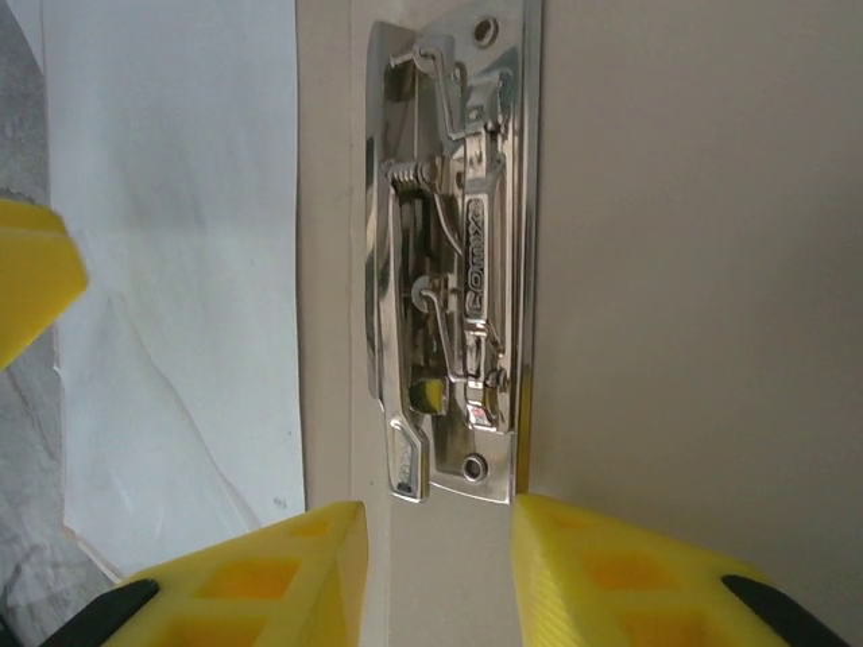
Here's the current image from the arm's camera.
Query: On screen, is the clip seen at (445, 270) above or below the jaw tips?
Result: In the camera image, the clip seen at (445, 270) is above the jaw tips.
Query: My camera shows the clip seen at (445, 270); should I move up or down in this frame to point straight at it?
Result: Looks like up.
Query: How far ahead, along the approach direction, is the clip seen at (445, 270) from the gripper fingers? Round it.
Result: Approx. 4 centimetres.
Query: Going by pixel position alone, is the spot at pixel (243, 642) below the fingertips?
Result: Yes.
